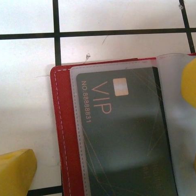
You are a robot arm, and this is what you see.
1. How far should you strafe to line up with the open red folding card holder @ [61, 134]?
31 mm to the left
2. In gripper-forward terms, how far away is the open red folding card holder @ [61, 134] from the tips?
6 mm
3. In the wrist-mounted camera's picture, how far above or below the tool's aim does the open red folding card holder @ [61, 134] appear?
12 mm up
